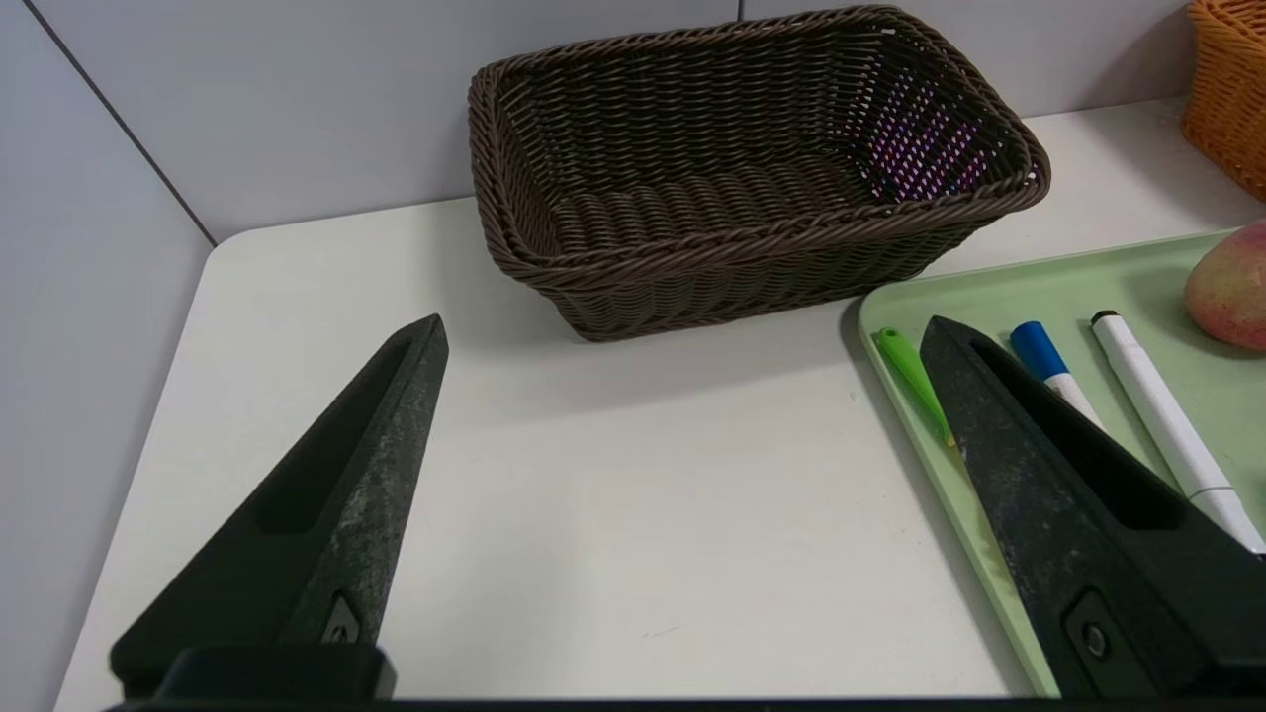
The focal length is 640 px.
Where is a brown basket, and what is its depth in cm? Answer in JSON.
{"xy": [736, 169], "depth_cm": 47.7}
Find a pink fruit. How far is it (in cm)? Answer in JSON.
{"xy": [1228, 275], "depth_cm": 34.2}
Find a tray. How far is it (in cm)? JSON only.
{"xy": [1128, 280], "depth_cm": 39.8}
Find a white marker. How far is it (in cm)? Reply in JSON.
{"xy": [1193, 466], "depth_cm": 30.9}
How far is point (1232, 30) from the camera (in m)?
0.43
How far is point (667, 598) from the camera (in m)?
0.30
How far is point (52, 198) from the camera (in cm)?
34.8
